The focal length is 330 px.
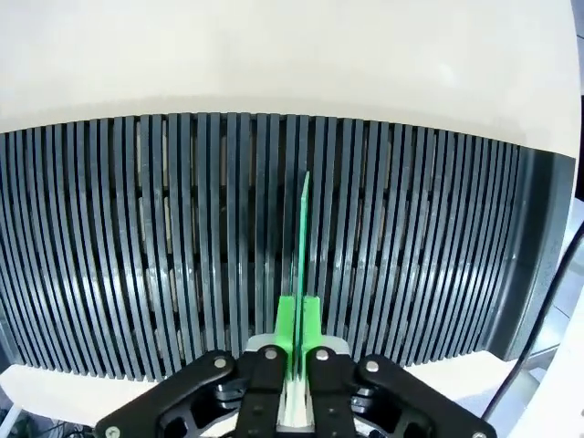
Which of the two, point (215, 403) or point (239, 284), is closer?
point (215, 403)

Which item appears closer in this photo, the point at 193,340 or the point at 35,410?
the point at 193,340

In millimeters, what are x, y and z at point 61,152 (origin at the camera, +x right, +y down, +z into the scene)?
(-132, -44, 153)

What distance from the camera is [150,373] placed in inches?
7.96

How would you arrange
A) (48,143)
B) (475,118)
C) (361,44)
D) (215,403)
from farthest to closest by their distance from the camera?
(475,118)
(361,44)
(48,143)
(215,403)

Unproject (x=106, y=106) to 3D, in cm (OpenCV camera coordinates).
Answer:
(-11.3, -7.5, 16.9)

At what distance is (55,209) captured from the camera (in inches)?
6.33

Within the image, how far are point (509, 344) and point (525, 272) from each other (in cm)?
6.4

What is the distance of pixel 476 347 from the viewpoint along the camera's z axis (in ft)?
0.80

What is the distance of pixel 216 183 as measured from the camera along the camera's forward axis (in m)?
0.17

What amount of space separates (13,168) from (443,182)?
10.82 inches

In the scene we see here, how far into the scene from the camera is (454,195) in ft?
0.64

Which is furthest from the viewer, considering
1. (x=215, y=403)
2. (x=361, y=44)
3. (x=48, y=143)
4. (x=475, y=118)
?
(x=475, y=118)

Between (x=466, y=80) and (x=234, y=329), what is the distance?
23.8cm

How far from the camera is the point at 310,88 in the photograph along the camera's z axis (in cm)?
18.6

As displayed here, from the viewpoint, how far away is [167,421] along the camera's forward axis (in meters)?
0.08

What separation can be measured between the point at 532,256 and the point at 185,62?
27.7cm

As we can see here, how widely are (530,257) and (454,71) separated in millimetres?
151

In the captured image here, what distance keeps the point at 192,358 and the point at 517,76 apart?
330mm

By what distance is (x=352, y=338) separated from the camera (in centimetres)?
21.3

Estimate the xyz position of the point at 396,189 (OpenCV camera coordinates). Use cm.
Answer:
(6.3, -2.4, 18.7)

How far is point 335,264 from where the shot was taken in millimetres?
196

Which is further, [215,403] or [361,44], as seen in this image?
[361,44]
